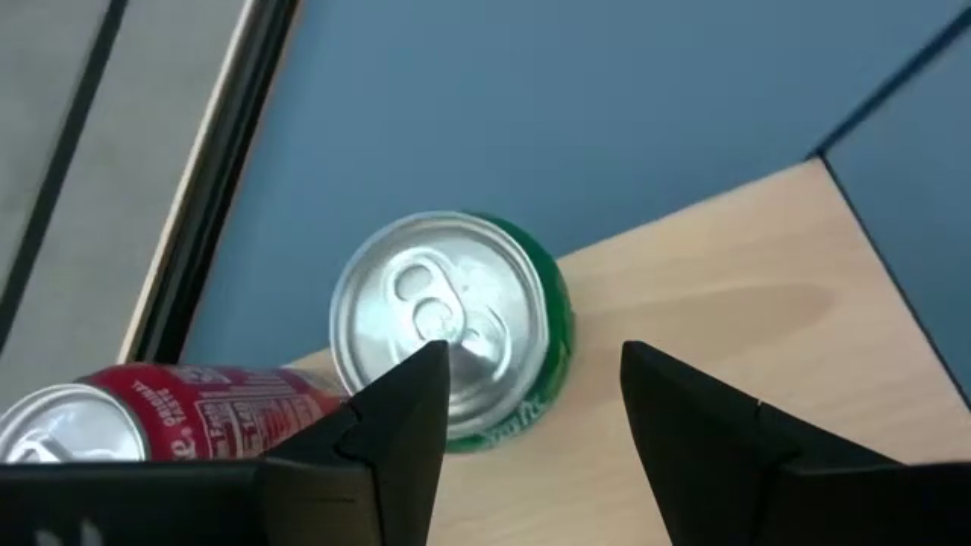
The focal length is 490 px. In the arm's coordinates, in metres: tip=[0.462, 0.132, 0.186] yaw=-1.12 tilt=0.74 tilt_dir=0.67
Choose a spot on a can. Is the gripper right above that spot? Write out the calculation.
Can: at (449, 278)
Going straight down, the gripper lands at: (542, 375)
Error right in the picture ≈ -0.023 m
Error up in the picture ≈ 0.024 m
Picture right, in the arm's axes = (cos(yaw), sin(yaw)) = (cos(-1.12), sin(-1.12)) = (0.436, -0.900)
Picture up, in the arm's axes = (-sin(yaw), cos(yaw)) = (0.900, 0.436)
Move = error right × picture right + error up × picture up = -0.023 × (0.436, -0.900) + 0.024 × (0.900, 0.436) = (0.012, 0.031) m
New position = tip + move = (0.462, 0.132) + (0.012, 0.031) = (0.474, 0.163) m
Distance to move = √(0.012² + 0.031²) = 0.033 m
Lined up (within 0.02 m)? 0.033 ≥ 0.02, so no
